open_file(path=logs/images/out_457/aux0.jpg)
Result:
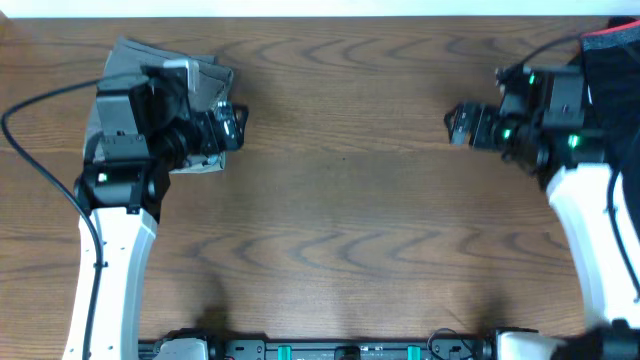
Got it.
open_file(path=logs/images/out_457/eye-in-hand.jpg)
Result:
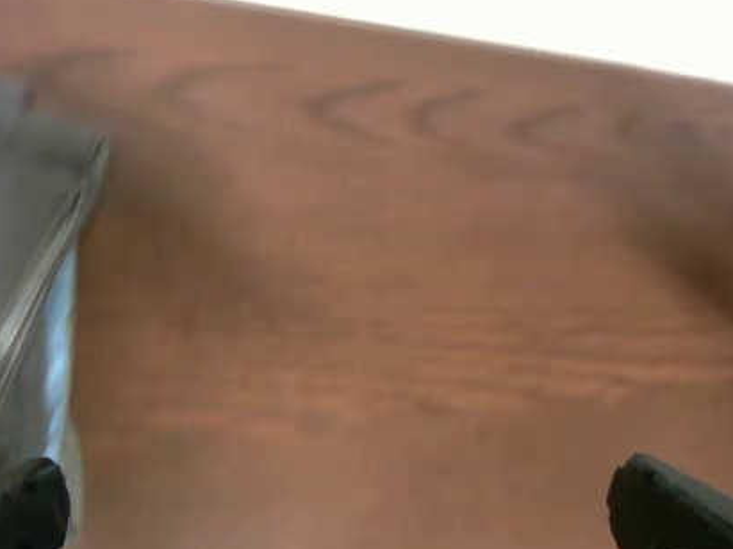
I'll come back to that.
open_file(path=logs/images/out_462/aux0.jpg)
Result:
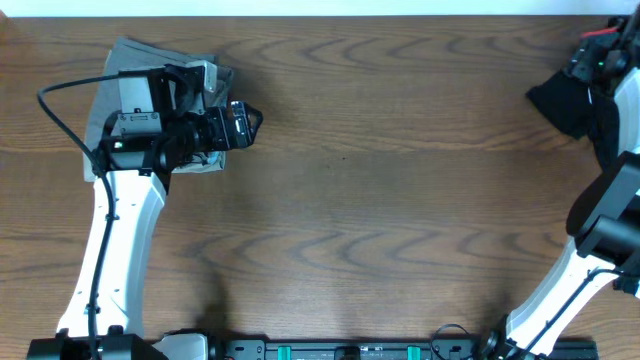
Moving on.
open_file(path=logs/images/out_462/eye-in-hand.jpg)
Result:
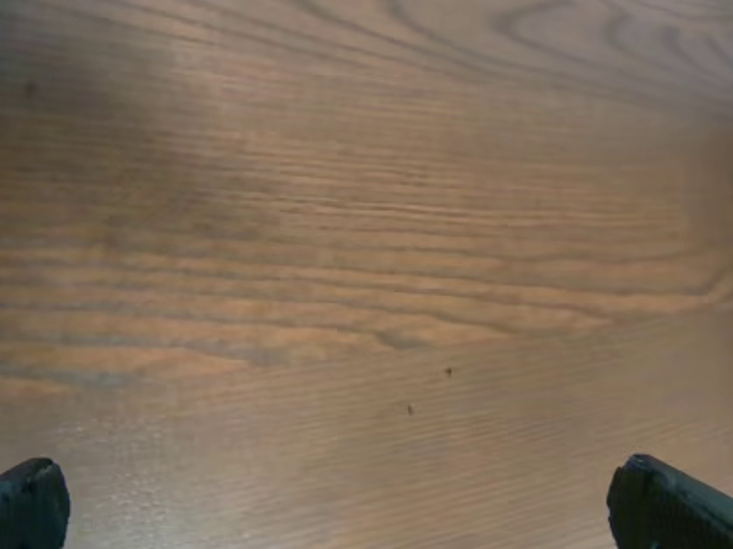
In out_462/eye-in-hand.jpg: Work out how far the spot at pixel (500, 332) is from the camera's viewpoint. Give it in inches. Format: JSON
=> {"estimate_in": 15.5}
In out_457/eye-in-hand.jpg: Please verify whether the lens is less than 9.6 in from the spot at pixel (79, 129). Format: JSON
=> {"estimate": false}
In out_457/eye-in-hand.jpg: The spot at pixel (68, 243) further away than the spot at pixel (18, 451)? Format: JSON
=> {"estimate": true}
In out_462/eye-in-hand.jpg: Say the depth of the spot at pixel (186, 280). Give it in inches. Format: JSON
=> {"estimate_in": 11.9}
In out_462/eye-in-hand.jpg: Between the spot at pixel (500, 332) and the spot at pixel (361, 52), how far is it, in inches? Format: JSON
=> {"estimate_in": 8.3}
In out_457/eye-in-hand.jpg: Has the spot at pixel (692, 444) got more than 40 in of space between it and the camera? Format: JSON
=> {"estimate": false}
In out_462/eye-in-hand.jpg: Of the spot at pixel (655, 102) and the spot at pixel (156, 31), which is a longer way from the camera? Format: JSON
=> {"estimate": "spot at pixel (655, 102)"}
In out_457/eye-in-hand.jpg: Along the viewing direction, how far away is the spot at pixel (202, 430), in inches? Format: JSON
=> {"estimate_in": 13.2}
